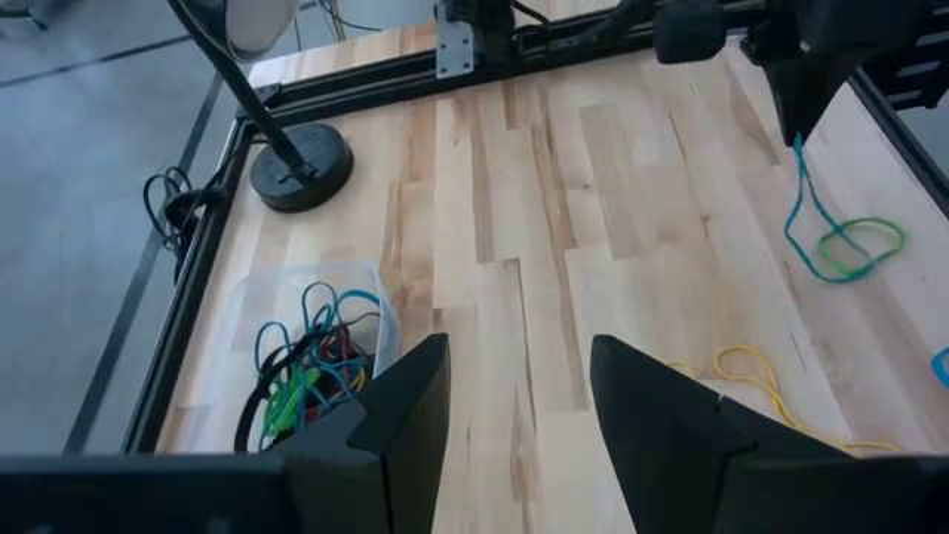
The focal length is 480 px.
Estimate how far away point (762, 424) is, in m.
0.07
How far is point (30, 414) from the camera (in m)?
1.61
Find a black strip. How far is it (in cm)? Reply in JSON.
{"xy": [97, 390], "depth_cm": 159.9}
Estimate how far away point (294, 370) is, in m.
0.42
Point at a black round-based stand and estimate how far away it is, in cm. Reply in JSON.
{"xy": [294, 192], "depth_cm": 56.0}
